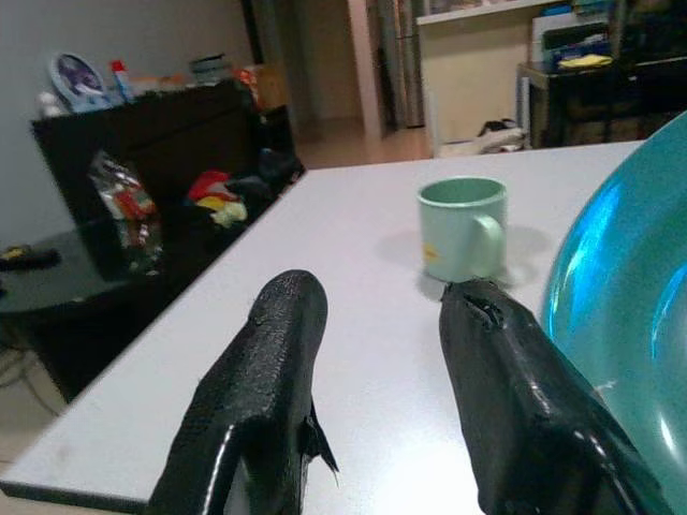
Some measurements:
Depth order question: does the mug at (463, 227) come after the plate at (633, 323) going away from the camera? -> yes
